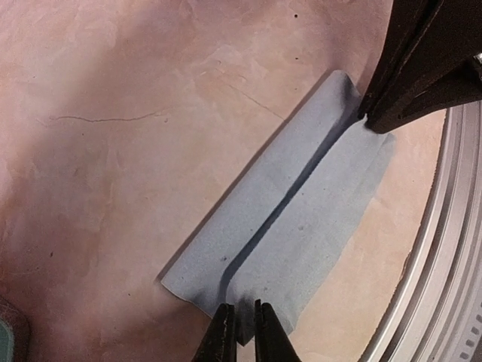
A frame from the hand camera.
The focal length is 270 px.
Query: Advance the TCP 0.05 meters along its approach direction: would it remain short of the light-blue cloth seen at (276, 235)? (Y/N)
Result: N.
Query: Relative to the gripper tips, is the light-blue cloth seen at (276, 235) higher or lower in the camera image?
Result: Higher.
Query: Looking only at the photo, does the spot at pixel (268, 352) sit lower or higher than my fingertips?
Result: Lower.
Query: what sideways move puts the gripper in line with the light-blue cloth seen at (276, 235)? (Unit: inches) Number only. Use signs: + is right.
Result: +0.6
